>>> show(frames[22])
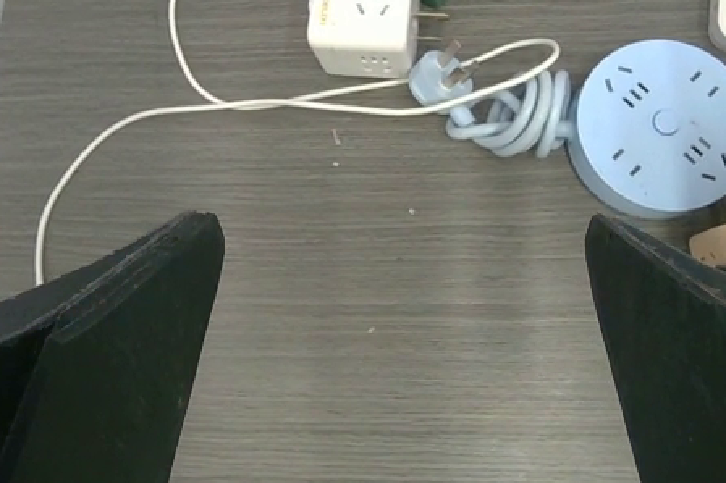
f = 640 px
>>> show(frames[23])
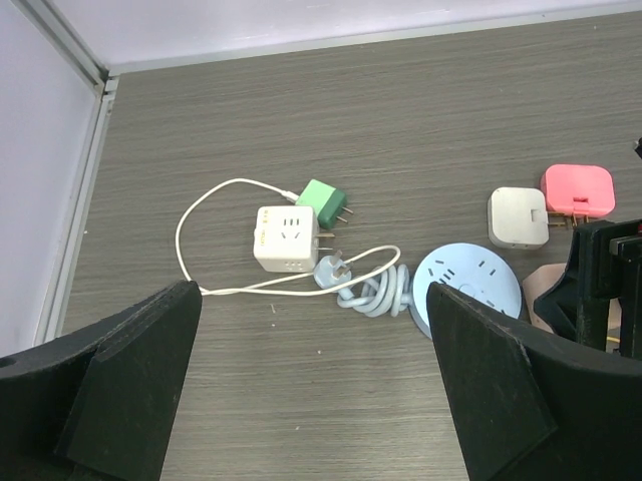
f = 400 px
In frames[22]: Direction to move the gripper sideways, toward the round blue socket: right.
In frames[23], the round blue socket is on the right.
